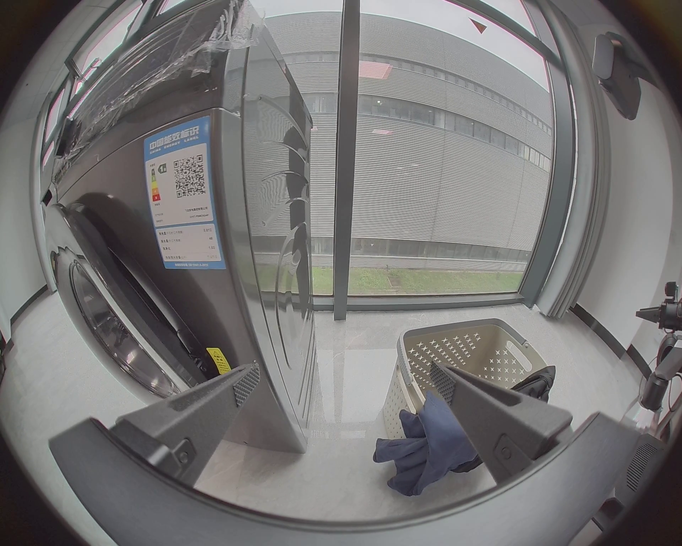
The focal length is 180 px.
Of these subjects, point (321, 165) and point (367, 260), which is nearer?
point (321, 165)

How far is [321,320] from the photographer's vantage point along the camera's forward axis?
0.958m

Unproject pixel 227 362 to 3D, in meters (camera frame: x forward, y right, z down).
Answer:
(0.178, -0.128, 0.102)

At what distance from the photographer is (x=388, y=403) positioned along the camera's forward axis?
0.472 meters

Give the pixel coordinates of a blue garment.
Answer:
(426,445)

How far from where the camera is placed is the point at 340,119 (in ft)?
1.826

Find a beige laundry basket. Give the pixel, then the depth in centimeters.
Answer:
[415,341], 43.4 centimeters

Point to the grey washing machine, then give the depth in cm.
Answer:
(206, 214), 10.7 cm

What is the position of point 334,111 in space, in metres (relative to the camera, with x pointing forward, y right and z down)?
(0.597, -0.026, -0.649)

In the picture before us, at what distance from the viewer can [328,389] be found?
0.608 meters

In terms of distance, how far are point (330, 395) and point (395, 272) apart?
71.4 cm

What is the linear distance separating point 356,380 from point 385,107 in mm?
1162

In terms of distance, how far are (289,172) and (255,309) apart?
200 millimetres

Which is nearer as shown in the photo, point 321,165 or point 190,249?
point 190,249

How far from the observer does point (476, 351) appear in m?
0.488

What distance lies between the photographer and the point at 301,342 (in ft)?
1.230

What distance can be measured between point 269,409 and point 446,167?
1109 mm

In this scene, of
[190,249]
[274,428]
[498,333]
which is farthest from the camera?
[498,333]

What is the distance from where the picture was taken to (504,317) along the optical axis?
94.8cm

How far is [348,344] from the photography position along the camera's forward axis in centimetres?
81.1
